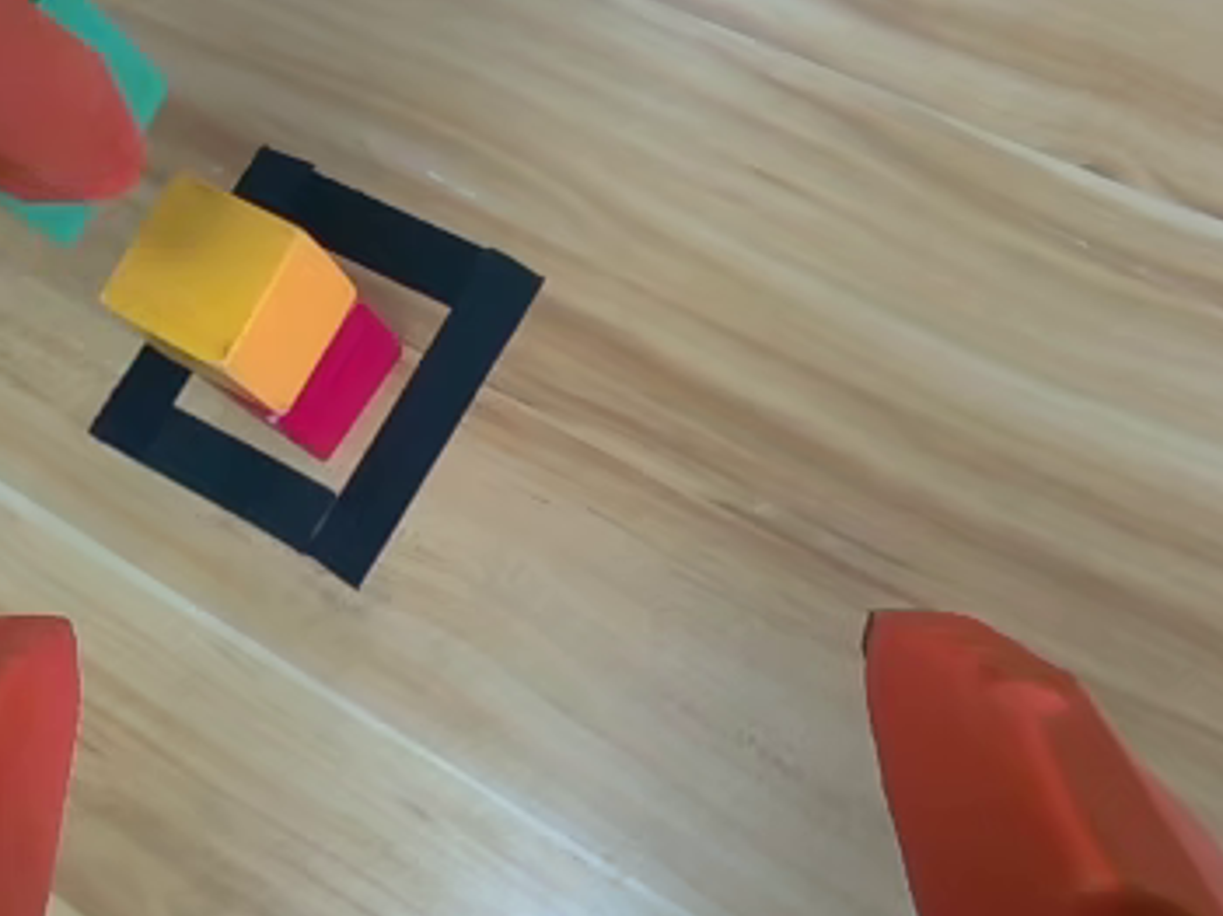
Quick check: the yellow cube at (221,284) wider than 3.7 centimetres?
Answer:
Yes.
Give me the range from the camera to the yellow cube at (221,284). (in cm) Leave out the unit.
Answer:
32.2
